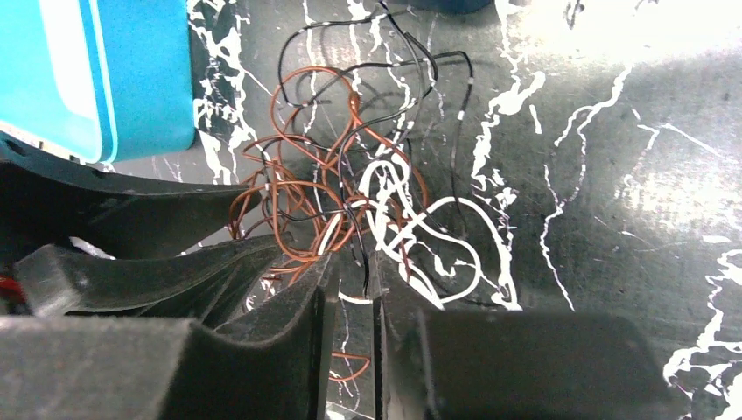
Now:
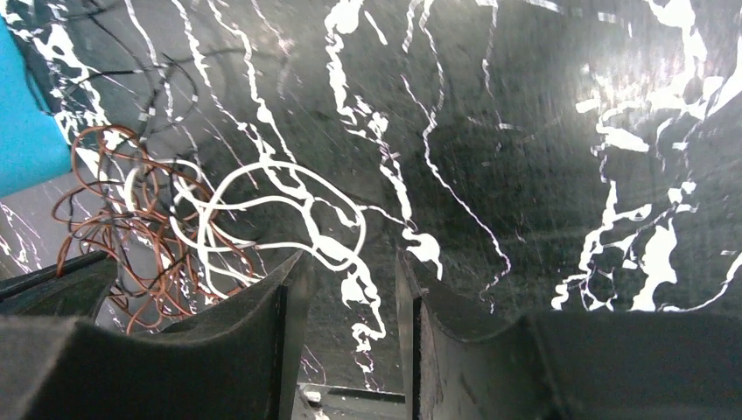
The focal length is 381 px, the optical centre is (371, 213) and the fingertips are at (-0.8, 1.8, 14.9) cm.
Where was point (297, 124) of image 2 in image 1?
[428, 175]
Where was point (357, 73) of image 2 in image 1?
[503, 149]
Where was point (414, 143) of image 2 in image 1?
[534, 222]
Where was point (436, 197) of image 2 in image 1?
[537, 274]
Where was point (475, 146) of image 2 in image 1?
[593, 242]
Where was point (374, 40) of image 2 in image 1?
[530, 128]
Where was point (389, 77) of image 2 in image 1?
[532, 162]
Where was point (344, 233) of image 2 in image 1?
[434, 279]
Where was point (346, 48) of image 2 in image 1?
[500, 126]
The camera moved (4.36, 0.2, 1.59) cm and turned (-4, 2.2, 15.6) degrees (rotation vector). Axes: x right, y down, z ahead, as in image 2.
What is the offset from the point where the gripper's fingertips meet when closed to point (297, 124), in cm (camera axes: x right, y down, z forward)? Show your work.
Same point in image 1: (428, 175)
Lens distortion: small
Without the rotation = (428, 175) rotated by (4, -2.2, -15.6) degrees = (398, 136)
Disparity in x = 398 - 297 = 101 px
Pixels from centre = 398 - 371 = 27 px
Depth = (focal length * move right - pixels from centre * move ahead) / disparity = (381 * 4.36 - 27 * 1.59) / 101 = (1661.16 - 42.93) / 101 = 1618.23 / 101 = 16.0 cm
Right of the camera = (x - centre x) * depth / focal length = (297 - 371) * 16.0 / 381 = -3.1 cm
Down from the camera = (y - centre y) * depth / focal length = (124 - 213) * 16.0 / 381 = -3.7 cm
From the fingertips = (right, down, depth) - fingertips = (-3.1, -3.7, 16.0) - (-0.8, 1.8, 14.9) = (-2.3, -5.5, 1.1) cm
Between the fingers? no
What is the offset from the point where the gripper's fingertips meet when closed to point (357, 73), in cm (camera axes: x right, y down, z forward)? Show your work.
Same point in image 1: (503, 149)
Lens distortion: small
Without the rotation = (503, 149) rotated by (4, -2.2, -15.6) degrees = (463, 91)
Disparity in x = 463 - 357 = 106 px
Pixels from centre = 463 - 371 = 92 px
Depth = (focal length * move right - pixels from centre * move ahead) / disparity = (381 * 4.36 - 92 * 1.59) / 106 = (1661.16 - 146.28) / 106 = 1514.88 / 106 = 14.3 cm
Right of the camera = (x - centre x) * depth / focal length = (357 - 371) * 14.3 / 381 = -0.5 cm
Down from the camera = (y - centre y) * depth / focal length = (73 - 213) * 14.3 / 381 = -5.3 cm
From the fingertips = (right, down, depth) - fingertips = (-0.5, -5.3, 14.3) - (-0.8, 1.8, 14.9) = (0.3, -7.1, -0.6) cm
Between the fingers? no
